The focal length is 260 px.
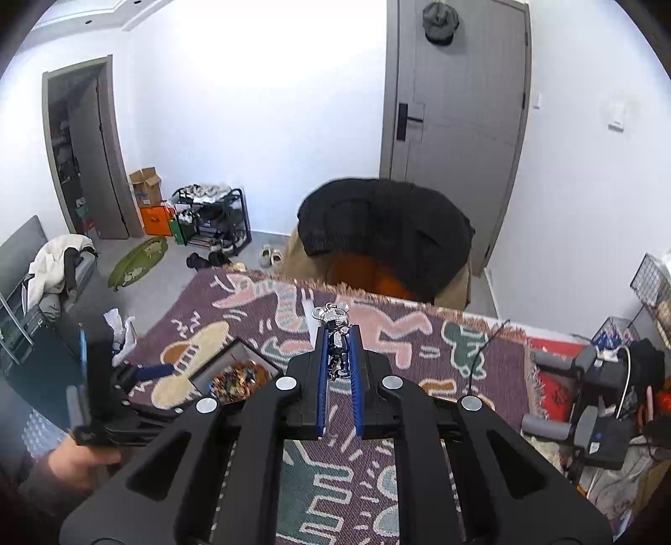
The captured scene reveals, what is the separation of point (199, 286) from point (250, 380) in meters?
0.306

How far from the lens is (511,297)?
1231 millimetres

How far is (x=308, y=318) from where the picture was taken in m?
0.502

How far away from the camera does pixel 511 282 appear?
1262mm

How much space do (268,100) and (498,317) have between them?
2.042 metres

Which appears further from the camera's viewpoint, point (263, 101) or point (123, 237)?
point (123, 237)

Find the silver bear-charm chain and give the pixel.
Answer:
[334,330]

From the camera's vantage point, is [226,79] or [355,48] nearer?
[355,48]

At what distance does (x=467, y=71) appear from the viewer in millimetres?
1004

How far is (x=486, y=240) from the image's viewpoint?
1625 millimetres

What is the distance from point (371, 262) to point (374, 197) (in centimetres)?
18.1

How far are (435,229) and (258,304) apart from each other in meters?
0.465

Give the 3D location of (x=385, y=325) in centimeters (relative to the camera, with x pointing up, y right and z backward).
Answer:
(-11.0, 9.6, -48.8)

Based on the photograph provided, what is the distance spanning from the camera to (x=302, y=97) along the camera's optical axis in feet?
4.462

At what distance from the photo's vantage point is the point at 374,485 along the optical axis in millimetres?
257

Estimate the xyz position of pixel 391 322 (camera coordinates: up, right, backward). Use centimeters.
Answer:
(-10.4, 10.8, -48.9)

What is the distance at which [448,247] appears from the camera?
0.609 metres

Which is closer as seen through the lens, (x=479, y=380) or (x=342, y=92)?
(x=479, y=380)
